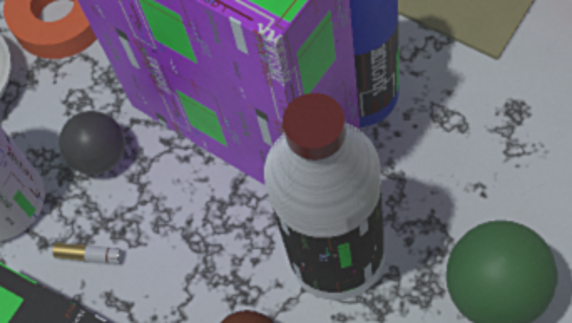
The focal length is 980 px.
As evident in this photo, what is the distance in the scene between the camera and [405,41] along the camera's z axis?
27.50 inches

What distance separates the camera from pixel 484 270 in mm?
551

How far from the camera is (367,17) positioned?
0.57m

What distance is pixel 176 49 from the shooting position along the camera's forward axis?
1.811 ft

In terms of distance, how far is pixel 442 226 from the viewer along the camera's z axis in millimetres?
633
